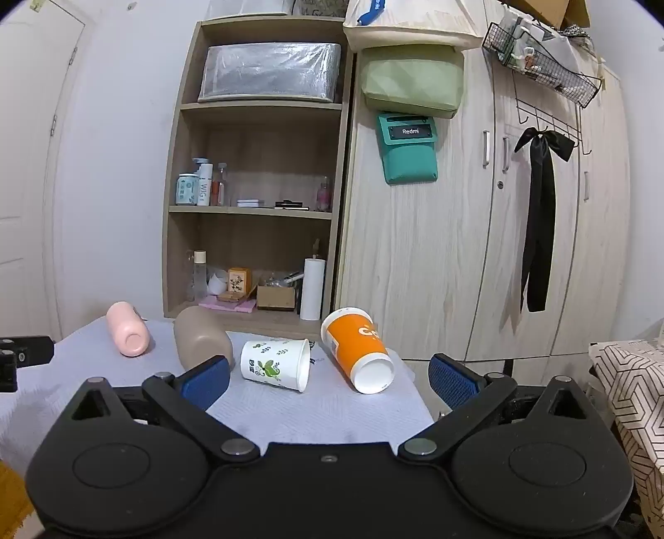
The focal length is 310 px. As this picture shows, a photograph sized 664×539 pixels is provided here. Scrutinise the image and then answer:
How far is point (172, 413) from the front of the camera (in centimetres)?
6.4

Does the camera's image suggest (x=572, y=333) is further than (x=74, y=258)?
No

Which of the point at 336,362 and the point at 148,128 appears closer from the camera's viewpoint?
the point at 336,362

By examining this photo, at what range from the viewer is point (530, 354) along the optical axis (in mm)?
845

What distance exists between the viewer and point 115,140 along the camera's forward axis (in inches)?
40.28

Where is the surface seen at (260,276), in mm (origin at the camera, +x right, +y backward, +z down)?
(-240, -1090, -39)

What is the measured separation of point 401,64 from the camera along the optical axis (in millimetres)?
562

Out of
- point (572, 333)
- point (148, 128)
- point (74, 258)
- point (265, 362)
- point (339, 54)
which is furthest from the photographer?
point (74, 258)

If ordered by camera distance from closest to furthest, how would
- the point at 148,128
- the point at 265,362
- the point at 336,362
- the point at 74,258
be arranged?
the point at 265,362 < the point at 336,362 < the point at 148,128 < the point at 74,258

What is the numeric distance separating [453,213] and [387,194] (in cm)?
18.1

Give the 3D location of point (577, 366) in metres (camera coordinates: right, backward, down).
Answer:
(0.976, -0.886, 0.310)

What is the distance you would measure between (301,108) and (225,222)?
0.497m

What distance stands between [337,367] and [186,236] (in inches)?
28.08

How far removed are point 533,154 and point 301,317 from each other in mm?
803

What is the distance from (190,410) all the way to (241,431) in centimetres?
26.7

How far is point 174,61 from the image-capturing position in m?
0.962

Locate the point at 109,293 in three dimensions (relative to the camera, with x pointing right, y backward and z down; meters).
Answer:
(-1.008, -1.174, 0.028)

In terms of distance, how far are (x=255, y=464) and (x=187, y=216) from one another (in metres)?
0.997

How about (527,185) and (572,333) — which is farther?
(572,333)

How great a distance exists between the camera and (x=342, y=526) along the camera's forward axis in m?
0.038

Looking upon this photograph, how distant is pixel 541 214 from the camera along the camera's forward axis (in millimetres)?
626

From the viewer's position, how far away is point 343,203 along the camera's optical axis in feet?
2.557

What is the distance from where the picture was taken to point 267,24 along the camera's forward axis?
2.139 feet
